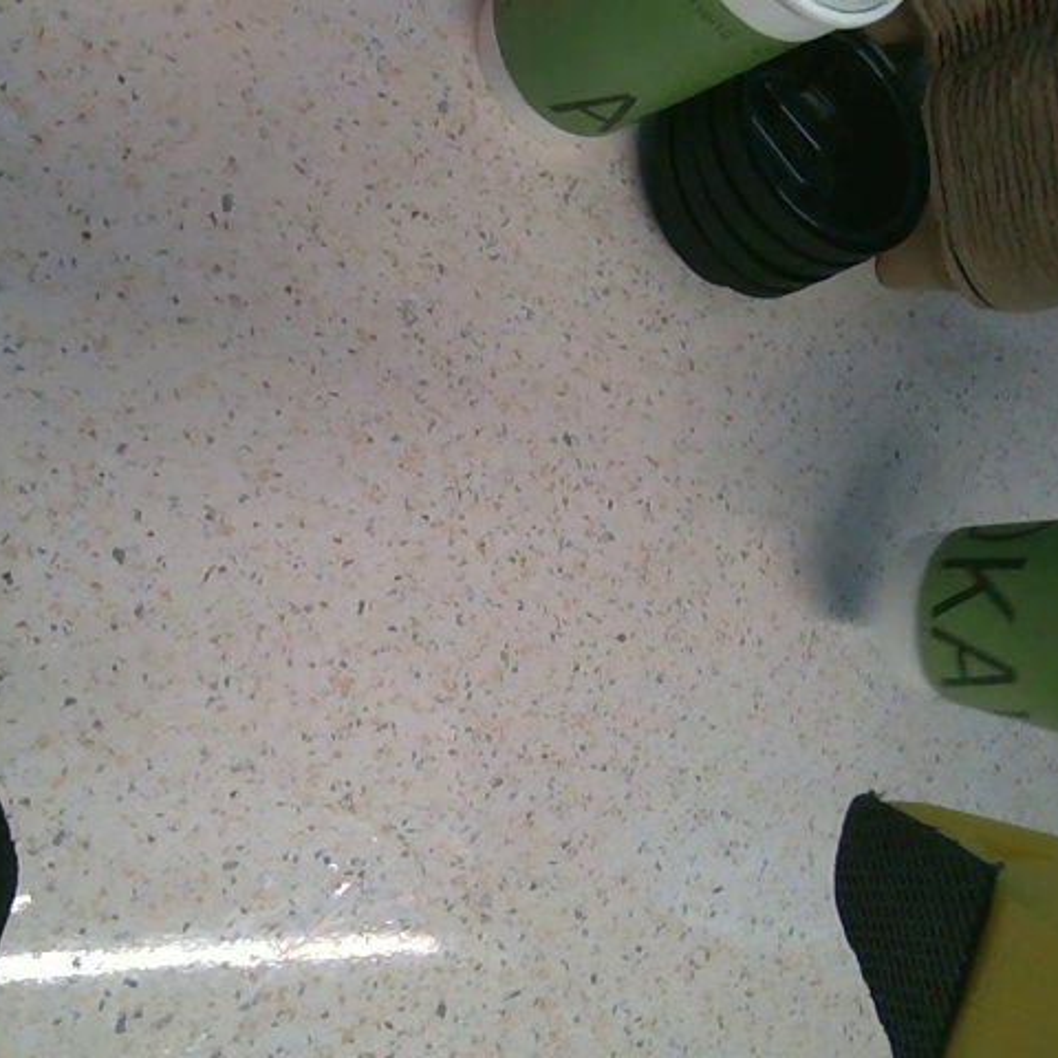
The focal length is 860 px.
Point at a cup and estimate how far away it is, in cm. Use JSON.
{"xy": [992, 611], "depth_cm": 28.4}
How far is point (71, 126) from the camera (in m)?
0.227
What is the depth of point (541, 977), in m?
0.290
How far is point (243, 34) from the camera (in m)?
0.250
